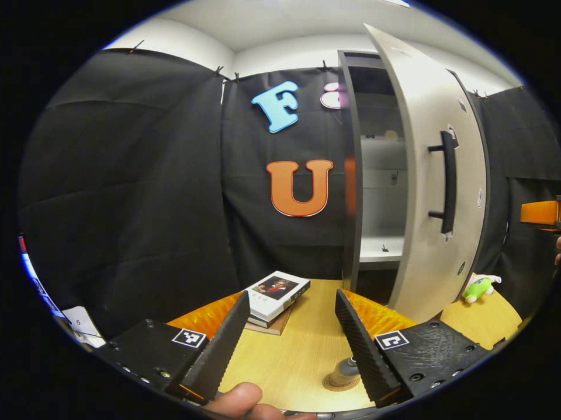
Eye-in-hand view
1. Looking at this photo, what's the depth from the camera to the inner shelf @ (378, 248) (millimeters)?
about 402 mm
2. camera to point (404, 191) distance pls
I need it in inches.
about 21.8 in
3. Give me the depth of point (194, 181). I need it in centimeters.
about 76.5 cm
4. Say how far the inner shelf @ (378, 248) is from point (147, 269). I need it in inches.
about 32.1 in
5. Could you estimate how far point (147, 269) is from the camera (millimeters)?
about 575 mm
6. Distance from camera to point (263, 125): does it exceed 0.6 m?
yes
